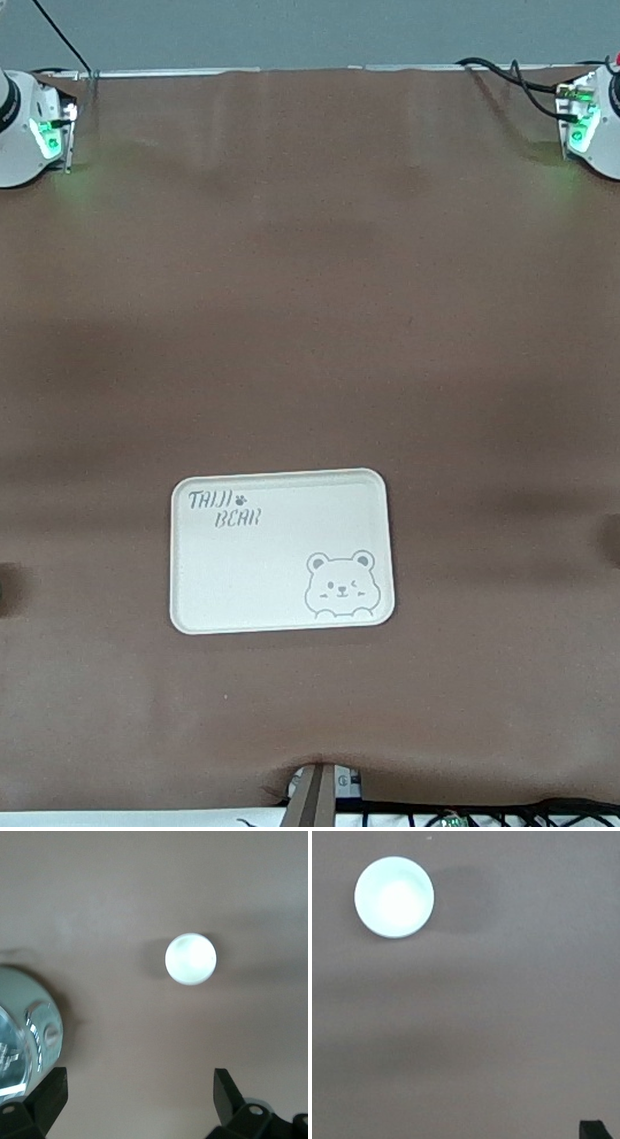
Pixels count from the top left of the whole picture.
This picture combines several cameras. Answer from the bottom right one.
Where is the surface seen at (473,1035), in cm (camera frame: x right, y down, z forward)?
(0.8, 5.8, 54.0)

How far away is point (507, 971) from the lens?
0.530 metres

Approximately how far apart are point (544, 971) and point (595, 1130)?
395 mm

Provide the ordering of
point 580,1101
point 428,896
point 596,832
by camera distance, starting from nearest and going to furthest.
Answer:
point 428,896, point 596,832, point 580,1101

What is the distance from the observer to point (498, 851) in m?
0.515

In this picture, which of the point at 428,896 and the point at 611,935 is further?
the point at 611,935

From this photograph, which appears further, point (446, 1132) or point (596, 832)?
point (446, 1132)

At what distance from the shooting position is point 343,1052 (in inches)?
21.70

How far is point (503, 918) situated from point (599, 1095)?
0.751 feet

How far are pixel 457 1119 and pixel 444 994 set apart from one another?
0.146 metres

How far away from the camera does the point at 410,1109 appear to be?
1.817 feet

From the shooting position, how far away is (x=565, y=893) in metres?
0.516

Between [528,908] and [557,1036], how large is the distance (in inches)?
5.85

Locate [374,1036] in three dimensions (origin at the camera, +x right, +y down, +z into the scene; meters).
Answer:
(-0.106, 0.060, 0.547)

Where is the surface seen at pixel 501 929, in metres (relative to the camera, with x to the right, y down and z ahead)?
(0.040, -0.063, 0.525)

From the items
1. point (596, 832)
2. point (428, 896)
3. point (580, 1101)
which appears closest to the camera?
point (428, 896)

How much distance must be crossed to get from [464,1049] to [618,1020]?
17.7cm

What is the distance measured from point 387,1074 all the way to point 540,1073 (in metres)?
0.177

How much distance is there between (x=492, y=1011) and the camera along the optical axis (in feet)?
1.757

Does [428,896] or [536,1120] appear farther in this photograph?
[536,1120]

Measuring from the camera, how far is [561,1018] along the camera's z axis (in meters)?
0.531

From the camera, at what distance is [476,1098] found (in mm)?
548

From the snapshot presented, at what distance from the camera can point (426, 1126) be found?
0.555m
